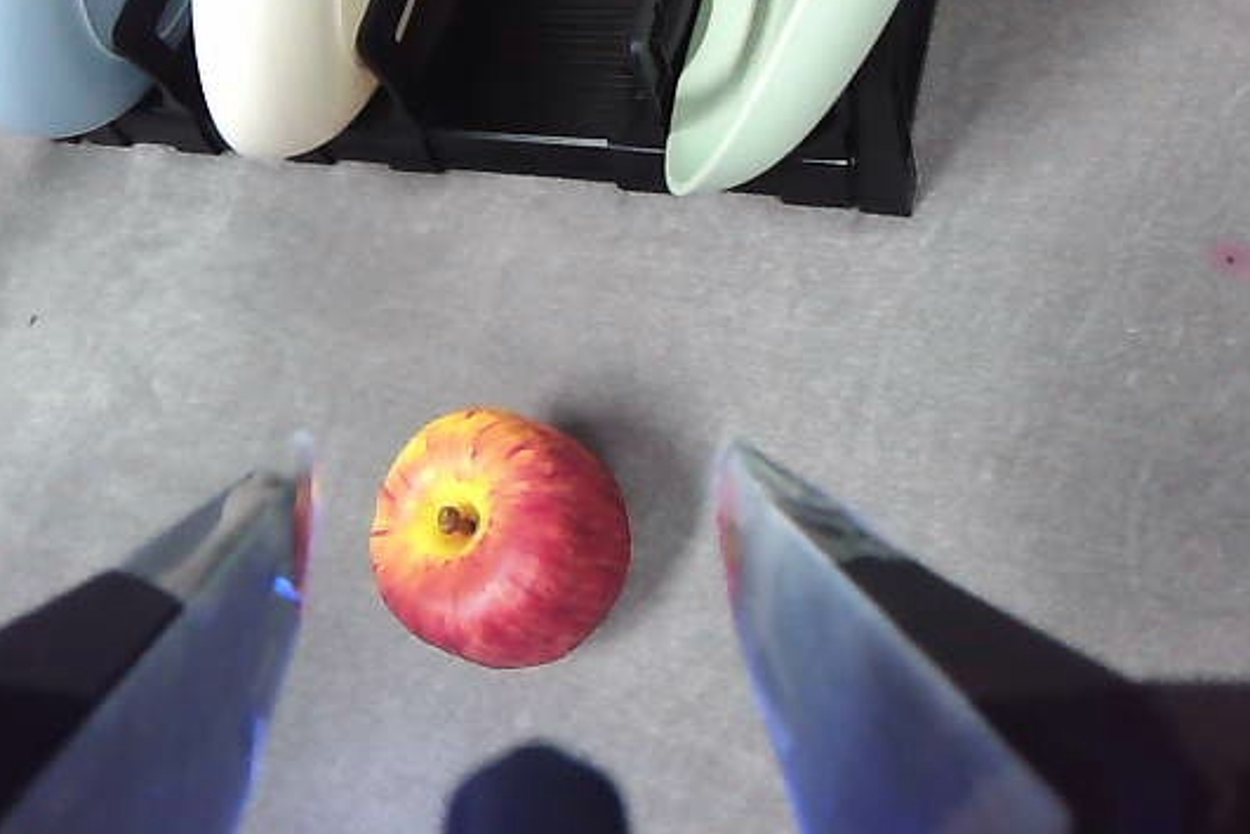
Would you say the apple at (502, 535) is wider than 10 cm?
no

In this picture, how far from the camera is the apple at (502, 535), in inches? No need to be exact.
approx. 11 in

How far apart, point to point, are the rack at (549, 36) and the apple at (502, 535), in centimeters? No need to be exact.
approx. 22 cm

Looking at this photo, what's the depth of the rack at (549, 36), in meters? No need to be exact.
approx. 0.42 m

